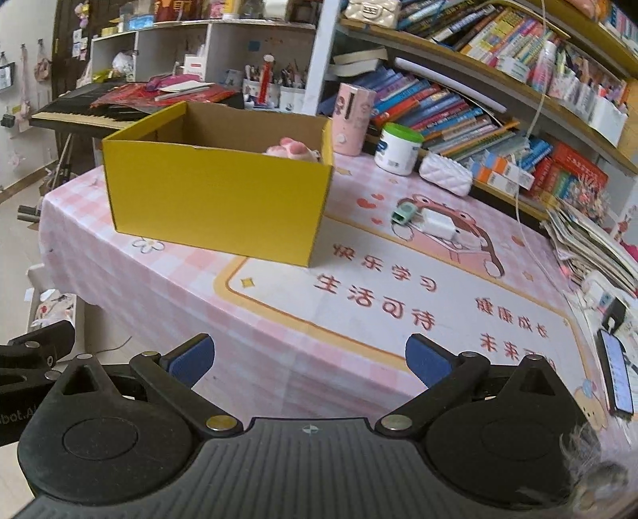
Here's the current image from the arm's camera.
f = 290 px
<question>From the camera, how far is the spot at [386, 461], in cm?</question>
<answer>4.5 cm</answer>
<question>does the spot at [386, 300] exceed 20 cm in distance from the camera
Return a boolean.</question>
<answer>true</answer>
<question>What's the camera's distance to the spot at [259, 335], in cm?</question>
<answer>25.6 cm</answer>
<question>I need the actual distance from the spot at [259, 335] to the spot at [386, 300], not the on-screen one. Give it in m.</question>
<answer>0.140 m</answer>
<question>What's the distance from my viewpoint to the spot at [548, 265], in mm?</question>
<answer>483 mm</answer>
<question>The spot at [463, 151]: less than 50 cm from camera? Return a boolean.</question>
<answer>false</answer>
